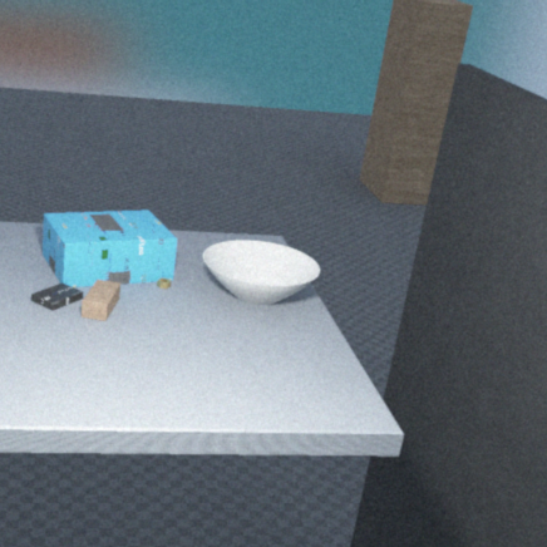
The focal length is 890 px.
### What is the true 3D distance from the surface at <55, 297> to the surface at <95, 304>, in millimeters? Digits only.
59

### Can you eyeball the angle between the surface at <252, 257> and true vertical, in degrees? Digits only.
44

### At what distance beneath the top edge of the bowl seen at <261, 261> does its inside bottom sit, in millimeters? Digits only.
43

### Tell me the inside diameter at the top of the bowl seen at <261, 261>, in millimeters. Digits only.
148

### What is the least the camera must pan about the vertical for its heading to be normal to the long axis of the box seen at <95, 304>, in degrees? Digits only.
85

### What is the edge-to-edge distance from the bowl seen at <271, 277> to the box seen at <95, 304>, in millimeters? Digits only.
111

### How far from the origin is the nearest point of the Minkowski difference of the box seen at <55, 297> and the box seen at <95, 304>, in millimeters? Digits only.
12

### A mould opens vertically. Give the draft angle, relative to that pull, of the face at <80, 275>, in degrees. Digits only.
0

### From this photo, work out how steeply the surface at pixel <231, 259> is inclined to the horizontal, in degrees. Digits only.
46

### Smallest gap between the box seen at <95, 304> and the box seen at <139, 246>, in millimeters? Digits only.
27

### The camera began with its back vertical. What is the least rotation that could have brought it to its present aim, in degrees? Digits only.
22

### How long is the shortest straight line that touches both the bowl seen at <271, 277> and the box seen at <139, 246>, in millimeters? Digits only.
37

